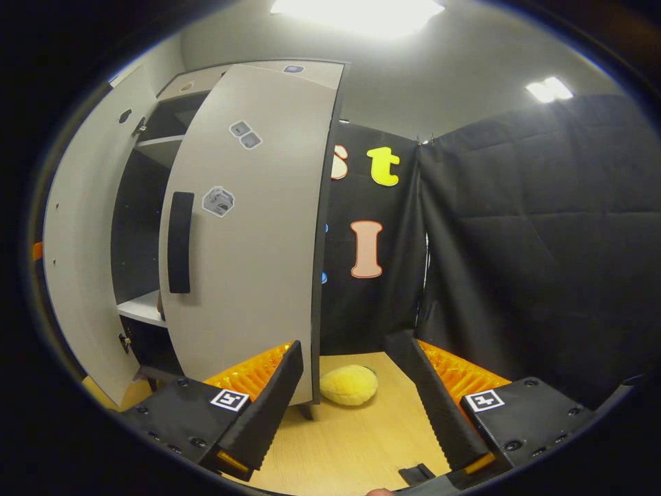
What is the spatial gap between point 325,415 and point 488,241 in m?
0.88

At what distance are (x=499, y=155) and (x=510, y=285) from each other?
1.986ft

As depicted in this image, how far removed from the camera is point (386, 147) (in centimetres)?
110.2

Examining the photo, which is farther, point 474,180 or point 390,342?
point 390,342

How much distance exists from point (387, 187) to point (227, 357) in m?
1.08

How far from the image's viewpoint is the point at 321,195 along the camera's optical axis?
37.9 cm

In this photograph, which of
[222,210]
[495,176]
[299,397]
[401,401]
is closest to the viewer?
[222,210]

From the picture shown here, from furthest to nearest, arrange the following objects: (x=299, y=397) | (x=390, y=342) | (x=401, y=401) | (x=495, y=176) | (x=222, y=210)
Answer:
1. (x=390, y=342)
2. (x=495, y=176)
3. (x=401, y=401)
4. (x=299, y=397)
5. (x=222, y=210)

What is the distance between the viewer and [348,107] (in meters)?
1.08

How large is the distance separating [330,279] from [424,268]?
491 mm

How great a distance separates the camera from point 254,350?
330 mm

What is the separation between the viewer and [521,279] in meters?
0.53

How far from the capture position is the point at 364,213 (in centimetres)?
104.8

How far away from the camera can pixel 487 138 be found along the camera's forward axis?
685mm

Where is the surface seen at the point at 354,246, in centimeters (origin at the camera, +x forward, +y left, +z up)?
(103.1, -11.5, 0.9)

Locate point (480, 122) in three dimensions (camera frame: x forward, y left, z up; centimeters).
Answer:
(71.5, -69.6, 71.1)

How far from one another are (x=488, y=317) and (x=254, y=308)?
0.81 metres

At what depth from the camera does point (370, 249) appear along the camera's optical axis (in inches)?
41.30

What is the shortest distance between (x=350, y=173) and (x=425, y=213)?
0.46 meters

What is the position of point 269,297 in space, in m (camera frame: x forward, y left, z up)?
(0.349, 0.103, -0.093)

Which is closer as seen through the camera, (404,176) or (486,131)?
(486,131)

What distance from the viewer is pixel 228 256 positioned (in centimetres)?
31.3
